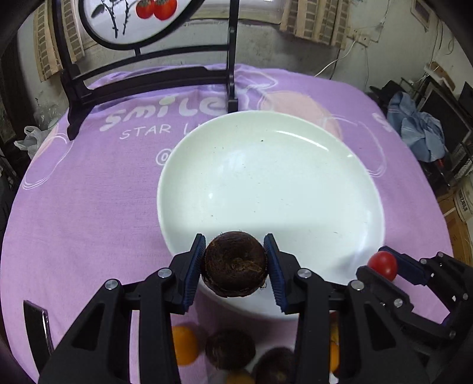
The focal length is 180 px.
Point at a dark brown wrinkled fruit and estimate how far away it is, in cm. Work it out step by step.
Location: (234, 264)
Edges: (202, 264), (267, 264)
Size in pixels = 267 - 202 = 65 px
Actual size ~ 3.8 cm
Distance = focal length * actual size / size in pixels = 180 * 3.8 / 65 = 10.5 cm
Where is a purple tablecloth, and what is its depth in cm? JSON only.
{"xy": [88, 192], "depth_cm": 18.8}
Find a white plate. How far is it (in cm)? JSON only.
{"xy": [266, 177], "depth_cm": 21.4}
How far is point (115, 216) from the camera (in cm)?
17.7
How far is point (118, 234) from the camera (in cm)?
16.6
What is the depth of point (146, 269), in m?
0.152
